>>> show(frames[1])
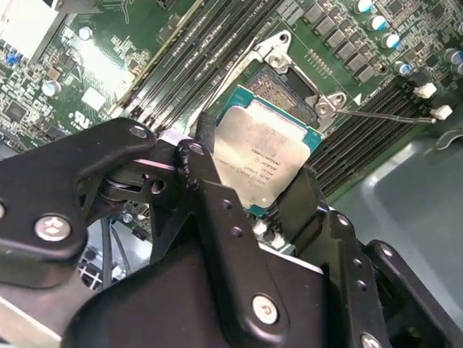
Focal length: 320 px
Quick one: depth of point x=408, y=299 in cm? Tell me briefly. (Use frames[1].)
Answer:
The depth of point x=408, y=299 is 10 cm.
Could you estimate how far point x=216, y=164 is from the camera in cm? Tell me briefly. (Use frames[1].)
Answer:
Measured from the camera, point x=216, y=164 is 15 cm away.
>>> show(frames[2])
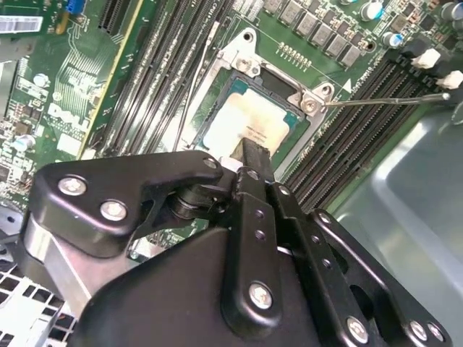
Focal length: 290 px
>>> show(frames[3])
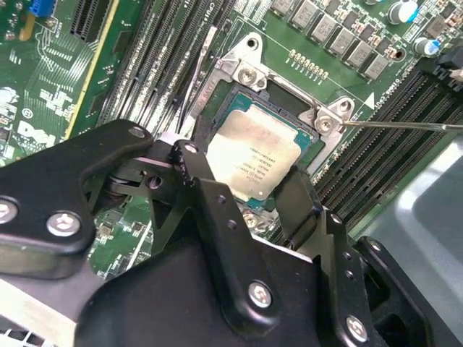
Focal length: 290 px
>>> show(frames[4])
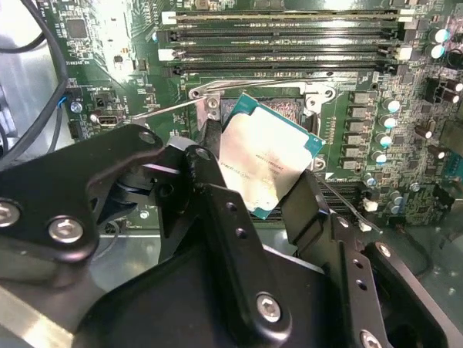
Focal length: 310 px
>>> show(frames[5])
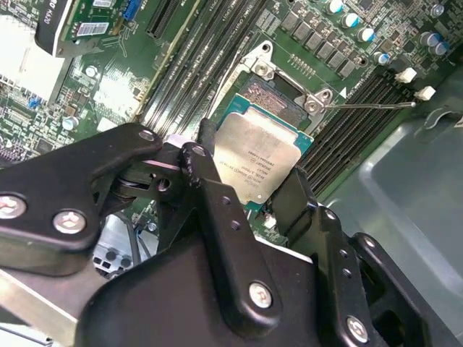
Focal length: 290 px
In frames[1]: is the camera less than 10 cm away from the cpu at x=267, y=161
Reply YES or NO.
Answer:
NO.
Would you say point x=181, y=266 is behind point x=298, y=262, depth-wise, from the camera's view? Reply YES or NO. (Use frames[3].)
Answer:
NO.
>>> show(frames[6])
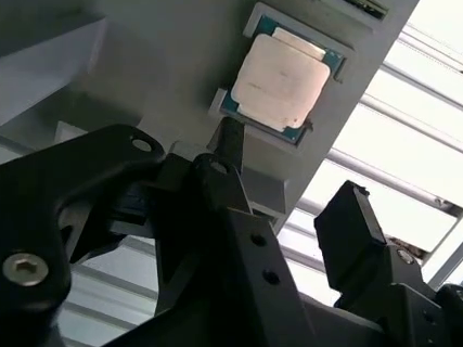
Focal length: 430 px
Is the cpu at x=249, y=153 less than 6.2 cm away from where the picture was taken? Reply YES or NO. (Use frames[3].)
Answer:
NO.
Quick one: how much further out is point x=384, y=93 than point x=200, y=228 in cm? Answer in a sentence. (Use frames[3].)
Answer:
Subtracting the depth of point x=200, y=228 from that of point x=384, y=93 gives 7 cm.
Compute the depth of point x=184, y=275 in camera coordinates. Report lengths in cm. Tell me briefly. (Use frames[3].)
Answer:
The range from the camera to point x=184, y=275 is 6 cm.
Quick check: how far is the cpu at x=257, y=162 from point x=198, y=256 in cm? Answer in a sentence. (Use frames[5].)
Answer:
The actual distance between the cpu at x=257, y=162 and point x=198, y=256 is close to 8 cm.
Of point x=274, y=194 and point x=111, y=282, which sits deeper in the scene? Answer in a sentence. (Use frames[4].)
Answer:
Between point x=111, y=282 and point x=274, y=194, the one that lies farther from the camera is point x=111, y=282.
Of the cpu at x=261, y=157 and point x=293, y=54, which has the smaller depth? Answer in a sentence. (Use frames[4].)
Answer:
The cpu at x=261, y=157 and point x=293, y=54 differ in depth, and the closer of them is the cpu at x=261, y=157.
